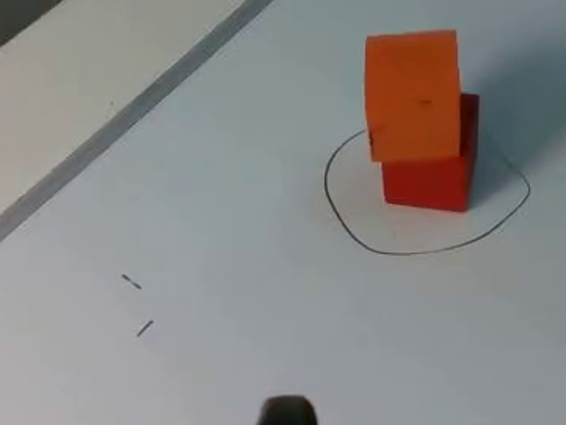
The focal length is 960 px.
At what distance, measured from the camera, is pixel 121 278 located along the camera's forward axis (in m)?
0.582

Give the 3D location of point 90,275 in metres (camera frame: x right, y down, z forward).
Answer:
(-0.117, 0.038, 0.588)

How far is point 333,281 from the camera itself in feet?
1.825

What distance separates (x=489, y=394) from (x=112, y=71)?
362 mm

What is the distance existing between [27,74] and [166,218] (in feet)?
0.626

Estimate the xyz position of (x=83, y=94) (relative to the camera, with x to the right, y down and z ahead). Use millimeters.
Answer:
(-143, -84, 690)

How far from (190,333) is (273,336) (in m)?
0.049

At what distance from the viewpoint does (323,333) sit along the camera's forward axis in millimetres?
539

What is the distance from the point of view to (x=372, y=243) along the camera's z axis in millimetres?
567

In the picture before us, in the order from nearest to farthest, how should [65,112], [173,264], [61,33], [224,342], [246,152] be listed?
1. [224,342]
2. [173,264]
3. [246,152]
4. [65,112]
5. [61,33]

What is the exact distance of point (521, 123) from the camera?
1.971 feet

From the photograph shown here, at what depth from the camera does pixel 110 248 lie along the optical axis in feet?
1.959

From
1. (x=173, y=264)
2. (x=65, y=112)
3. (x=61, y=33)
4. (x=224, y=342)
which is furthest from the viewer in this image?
(x=61, y=33)

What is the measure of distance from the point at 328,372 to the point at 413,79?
0.539 ft

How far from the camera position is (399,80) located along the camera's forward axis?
0.499 metres

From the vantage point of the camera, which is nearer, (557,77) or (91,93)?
(557,77)

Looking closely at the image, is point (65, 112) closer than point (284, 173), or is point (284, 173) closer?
point (284, 173)

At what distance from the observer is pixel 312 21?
68.5 cm

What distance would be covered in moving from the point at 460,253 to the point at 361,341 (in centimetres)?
7.9

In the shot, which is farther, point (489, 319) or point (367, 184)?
point (367, 184)

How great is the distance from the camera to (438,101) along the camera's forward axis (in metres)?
0.492

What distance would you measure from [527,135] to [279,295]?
0.607 ft

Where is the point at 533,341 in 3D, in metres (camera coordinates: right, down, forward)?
(0.134, 0.069, 0.516)
